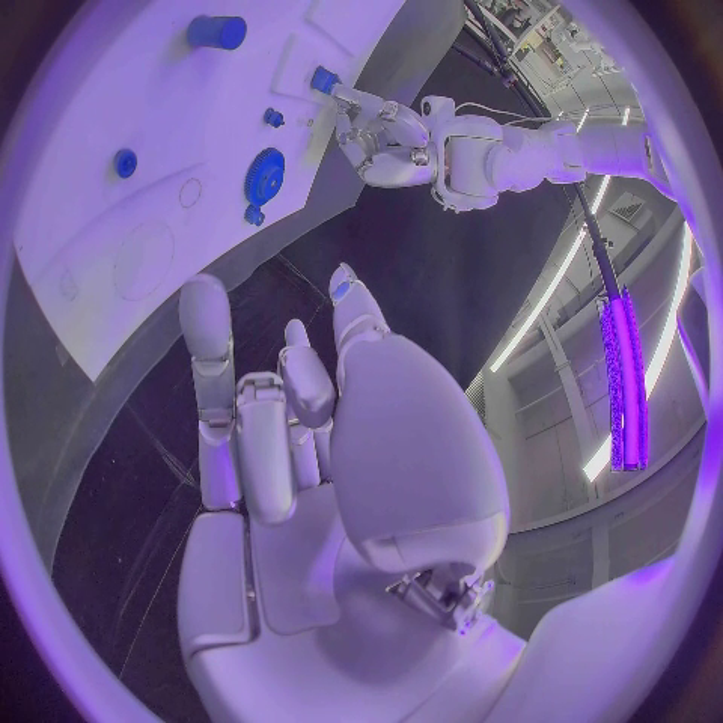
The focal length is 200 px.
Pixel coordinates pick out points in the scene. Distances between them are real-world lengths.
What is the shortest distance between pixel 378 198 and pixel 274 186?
68.4 cm

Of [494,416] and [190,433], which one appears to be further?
[494,416]

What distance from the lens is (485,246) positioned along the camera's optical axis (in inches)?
29.20

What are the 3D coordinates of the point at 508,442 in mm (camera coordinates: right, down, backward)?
(1571, 663, -1650)

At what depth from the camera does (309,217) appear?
0.420 metres

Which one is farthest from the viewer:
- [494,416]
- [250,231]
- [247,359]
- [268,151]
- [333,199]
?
[494,416]

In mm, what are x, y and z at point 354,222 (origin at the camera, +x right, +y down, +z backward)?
(4, -490, -818)

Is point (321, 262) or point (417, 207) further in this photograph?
point (321, 262)

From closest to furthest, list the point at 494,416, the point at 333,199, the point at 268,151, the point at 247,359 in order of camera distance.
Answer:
the point at 268,151 < the point at 333,199 < the point at 247,359 < the point at 494,416

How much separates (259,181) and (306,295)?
2.522ft

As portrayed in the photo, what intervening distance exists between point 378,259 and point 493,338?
2.392 ft

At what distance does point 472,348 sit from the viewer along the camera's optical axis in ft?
3.450

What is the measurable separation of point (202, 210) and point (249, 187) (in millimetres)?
58

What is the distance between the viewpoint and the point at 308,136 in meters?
0.210

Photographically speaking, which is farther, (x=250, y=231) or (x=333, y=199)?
(x=333, y=199)

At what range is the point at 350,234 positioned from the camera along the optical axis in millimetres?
852

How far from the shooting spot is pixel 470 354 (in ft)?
3.529

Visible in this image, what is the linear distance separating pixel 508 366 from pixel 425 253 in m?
2.438

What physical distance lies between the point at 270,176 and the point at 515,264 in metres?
1.045

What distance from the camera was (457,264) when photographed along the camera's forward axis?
824mm

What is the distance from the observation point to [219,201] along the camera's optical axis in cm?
15.8

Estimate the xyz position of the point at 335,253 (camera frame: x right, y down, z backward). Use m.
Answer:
(-0.089, -0.408, -0.913)

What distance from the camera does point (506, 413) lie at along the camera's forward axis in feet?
6.049
